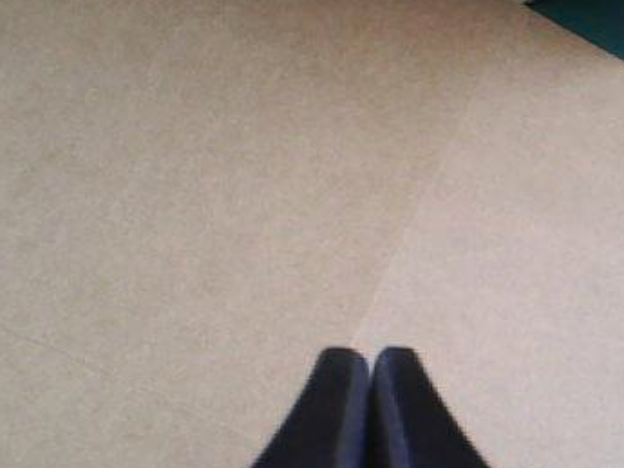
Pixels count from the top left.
Pixel (460, 380) sits twenty-five centimetres from the camera.
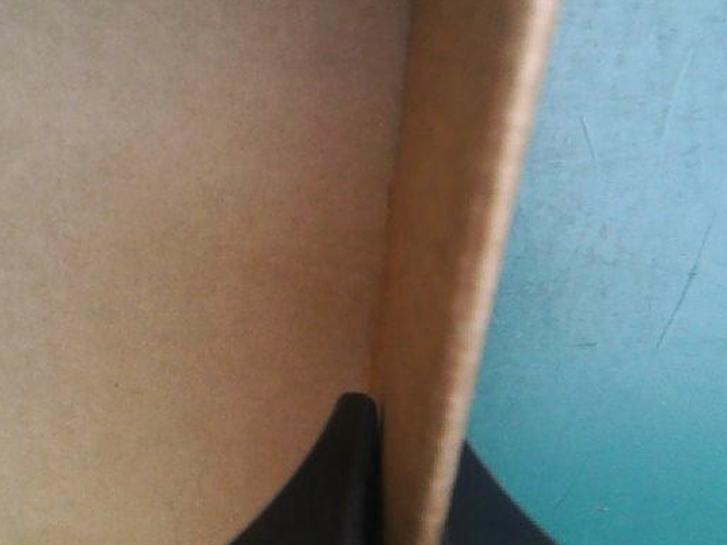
Pixel (200, 124) sits twenty-one centimetres from the camera.
